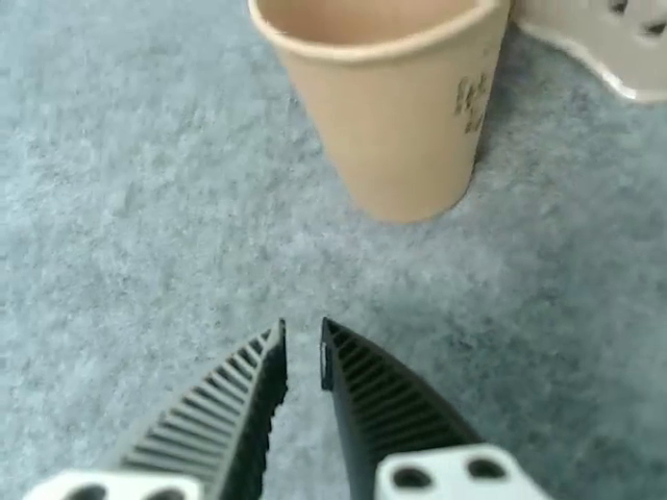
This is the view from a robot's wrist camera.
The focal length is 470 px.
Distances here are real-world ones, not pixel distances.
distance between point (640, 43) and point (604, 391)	12.5 cm.
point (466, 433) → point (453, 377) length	7.8 cm.
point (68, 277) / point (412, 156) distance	15.5 cm.
